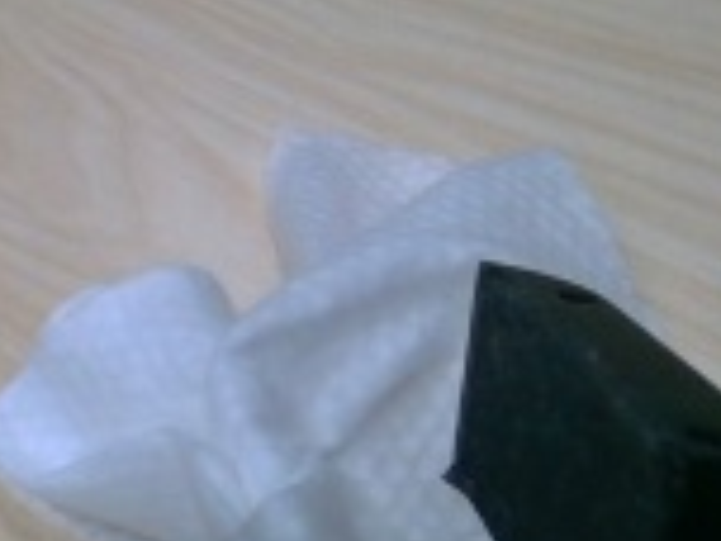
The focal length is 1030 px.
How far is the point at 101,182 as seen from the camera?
0.636 ft

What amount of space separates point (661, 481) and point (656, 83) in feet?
0.460

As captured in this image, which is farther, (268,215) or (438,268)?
(268,215)

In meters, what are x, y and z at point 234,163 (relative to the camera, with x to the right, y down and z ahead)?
(-0.024, -0.020, 0.195)

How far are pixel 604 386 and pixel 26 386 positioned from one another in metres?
0.100

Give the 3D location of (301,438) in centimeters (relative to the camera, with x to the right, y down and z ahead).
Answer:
(-0.8, 2.2, 13.5)

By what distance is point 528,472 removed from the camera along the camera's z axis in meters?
0.093

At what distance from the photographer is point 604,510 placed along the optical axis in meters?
0.080

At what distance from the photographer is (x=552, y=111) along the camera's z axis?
0.652ft

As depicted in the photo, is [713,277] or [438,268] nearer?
[438,268]

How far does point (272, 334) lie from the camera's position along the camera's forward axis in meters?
0.141

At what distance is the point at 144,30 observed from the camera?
220 millimetres

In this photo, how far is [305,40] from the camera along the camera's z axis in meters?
0.215

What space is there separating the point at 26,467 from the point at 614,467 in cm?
9.6

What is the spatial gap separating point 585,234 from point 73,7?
12.7 centimetres

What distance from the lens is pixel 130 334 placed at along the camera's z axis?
146mm

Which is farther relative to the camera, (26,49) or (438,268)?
(26,49)
